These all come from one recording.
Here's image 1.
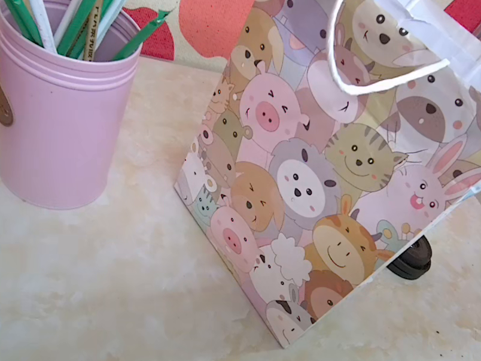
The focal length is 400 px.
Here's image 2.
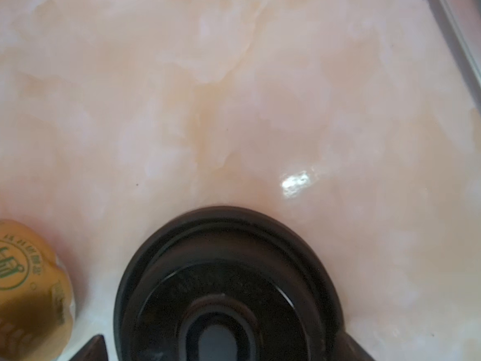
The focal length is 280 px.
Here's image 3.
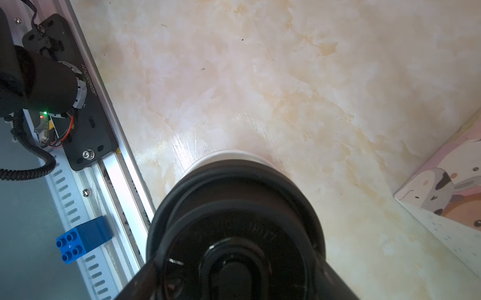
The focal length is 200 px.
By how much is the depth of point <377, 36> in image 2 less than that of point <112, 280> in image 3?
15.8 centimetres
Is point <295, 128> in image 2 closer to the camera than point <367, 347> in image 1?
yep
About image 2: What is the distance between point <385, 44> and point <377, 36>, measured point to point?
0.4 centimetres
